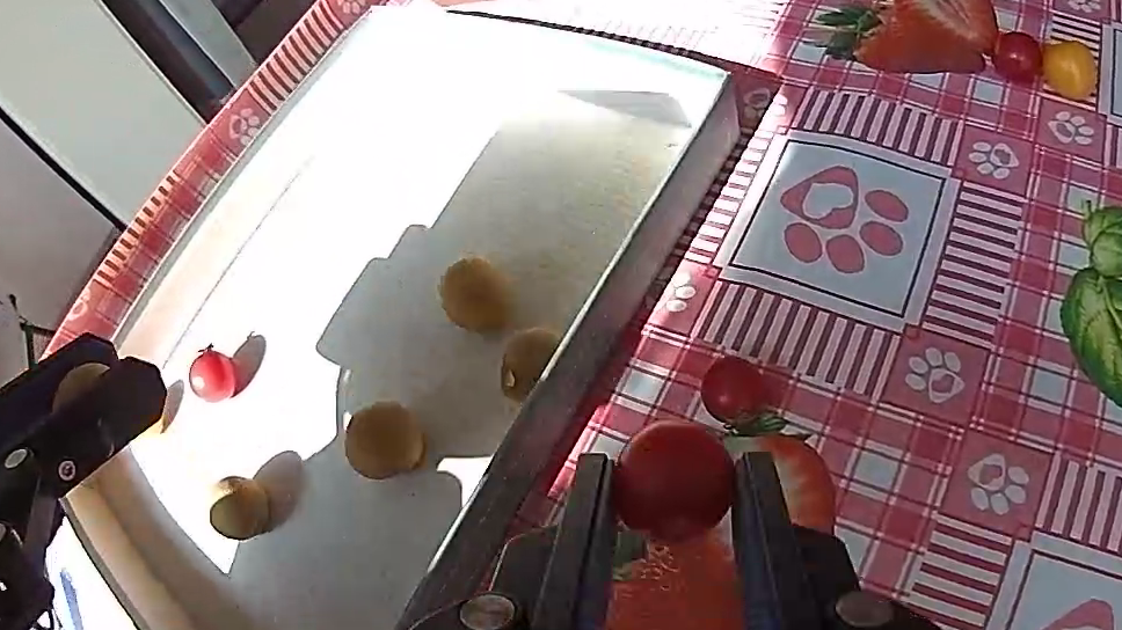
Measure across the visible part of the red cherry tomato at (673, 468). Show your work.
Physical span ≈ 2.2 cm
Edge pixels: (673, 419), (673, 541)
Span in the image = 541 − 419 = 122 px
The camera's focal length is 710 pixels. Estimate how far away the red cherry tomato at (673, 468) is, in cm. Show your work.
Depth = focal length × physical span ÷ span in the image = 710 × 2.2 ÷ 122 = 12.8 cm
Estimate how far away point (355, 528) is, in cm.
22.4
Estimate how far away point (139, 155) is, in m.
1.135
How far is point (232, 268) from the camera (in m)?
0.303
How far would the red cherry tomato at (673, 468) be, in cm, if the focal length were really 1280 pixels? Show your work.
Depth = focal length × physical span ÷ span in the image = 1280 × 2.2 ÷ 122 = 23.1 cm
